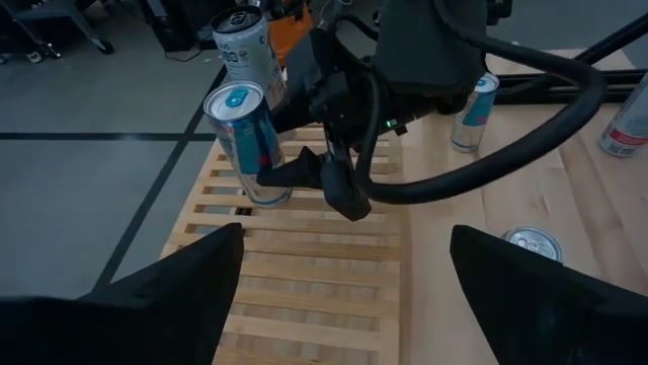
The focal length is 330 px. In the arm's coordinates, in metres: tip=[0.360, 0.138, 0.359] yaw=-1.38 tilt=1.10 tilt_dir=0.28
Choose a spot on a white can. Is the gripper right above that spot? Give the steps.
White can: at (239, 25)
Spot straight below the gripper: below the image
Gap right in the image: about -0.102 m
Gap up in the image: about 0.274 m
Image right, in the arm's axes = (cos(yaw), sin(yaw)) = (cos(-1.38), sin(-1.38)) = (0.190, -0.982)
Image up, in the arm's axes = (-sin(yaw), cos(yaw)) = (0.982, 0.190)
Move = gap right * image right + gap up * image up = -0.102 * (0.190, -0.982) + 0.274 * (0.982, 0.190) = (0.250, 0.152) m
New position = tip + move = (0.360, 0.138) + (0.250, 0.152) = (0.610, 0.290) m
Distance to move = sqrt(0.250^2 + 0.152^2) = 0.293 m
Lined up (within 0.02 m)? 0.293 >= 0.02, so no
